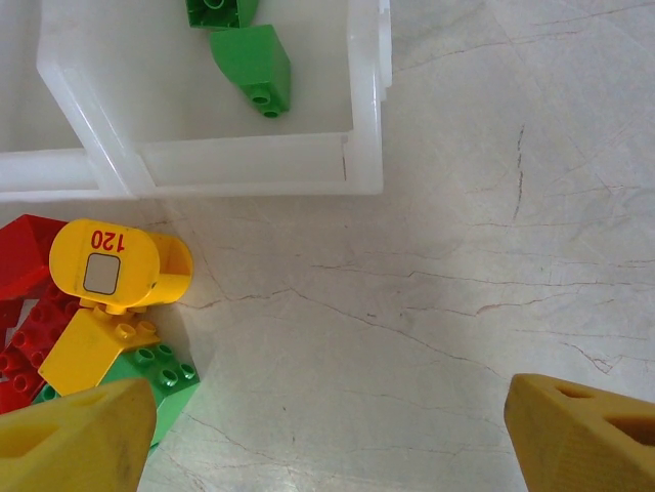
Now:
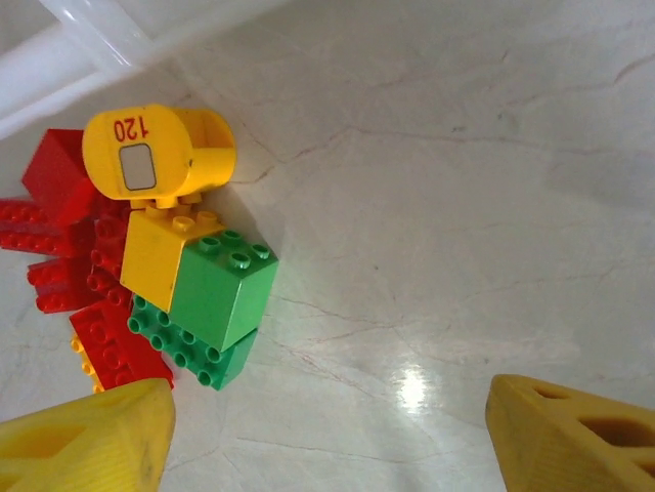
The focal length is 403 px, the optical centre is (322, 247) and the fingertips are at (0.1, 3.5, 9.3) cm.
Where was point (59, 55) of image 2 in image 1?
[67, 167]
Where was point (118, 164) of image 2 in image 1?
[83, 265]
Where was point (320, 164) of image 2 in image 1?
[260, 310]
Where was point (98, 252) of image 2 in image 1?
[23, 334]
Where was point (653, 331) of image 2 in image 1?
out of view
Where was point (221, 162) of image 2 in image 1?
[177, 286]
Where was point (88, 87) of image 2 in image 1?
[81, 196]
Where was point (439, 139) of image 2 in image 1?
[356, 319]
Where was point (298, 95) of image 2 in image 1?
[256, 252]
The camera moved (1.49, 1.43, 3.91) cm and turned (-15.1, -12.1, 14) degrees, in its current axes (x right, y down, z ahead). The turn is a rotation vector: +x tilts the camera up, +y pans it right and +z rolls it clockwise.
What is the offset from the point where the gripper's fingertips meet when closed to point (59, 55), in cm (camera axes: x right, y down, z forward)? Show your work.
Same point in image 1: (67, 167)
Lens distortion: small
Corrected for the turn = (67, 167) rotated by (15.1, 12.1, -14) degrees = (138, 118)
Parallax in x = 138 - 59 = 79 px
Pixels from centre = 138 - 322 = -184 px
Depth = (focal length × move right - pixels from centre × move ahead) / parallax = (403 × 1.49 - (-184) × 3.91) / 79 = (600.47 - (-719.44)) / 79 = 1319.91 / 79 = 16.7 cm
Right of the camera = (x - centre x) × depth / focal length = (59 - 322) × 16.7 / 403 = -10.9 cm
Down from the camera = (y - centre y) × depth / focal length = (55 - 247) × 16.7 / 403 = -8.0 cm
From the fingertips = (right, down, depth) - fingertips = (-10.9, -8.0, 16.7) - (0.1, 3.5, 9.3) = (-11.0, -11.5, 7.4) cm
Between the fingers? no
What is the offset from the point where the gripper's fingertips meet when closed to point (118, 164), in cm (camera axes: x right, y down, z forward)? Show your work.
Same point in image 1: (83, 265)
Lens distortion: small
Corrected for the turn = (83, 265) rotated by (15.1, 12.1, -14) degrees = (183, 205)
Parallax in x = 183 - 118 = 65 px
Pixels from centre = 183 - 322 = -139 px
Depth = (focal length × move right - pixels from centre × move ahead) / parallax = (403 × 1.49 - (-139) × 3.91) / 65 = (600.47 - (-543.49)) / 65 = 1143.96 / 65 = 17.6 cm
Right of the camera = (x - centre x) × depth / focal length = (118 - 322) × 17.6 / 403 = -8.9 cm
Down from the camera = (y - centre y) × depth / focal length = (164 - 247) × 17.6 / 403 = -3.6 cm
From the fingertips = (right, down, depth) - fingertips = (-8.9, -3.6, 17.6) - (0.1, 3.5, 9.3) = (-9.0, -7.1, 8.3) cm
Between the fingers? no
